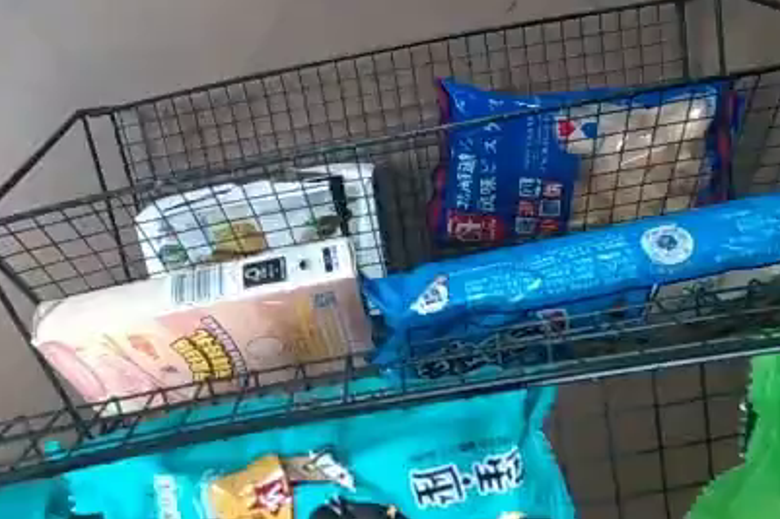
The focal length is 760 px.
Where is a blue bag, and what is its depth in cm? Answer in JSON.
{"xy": [539, 173], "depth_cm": 47.2}
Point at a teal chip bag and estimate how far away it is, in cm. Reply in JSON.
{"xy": [391, 506], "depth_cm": 16.6}
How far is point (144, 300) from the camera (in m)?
0.351
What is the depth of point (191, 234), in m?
0.489
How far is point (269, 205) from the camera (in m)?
0.482
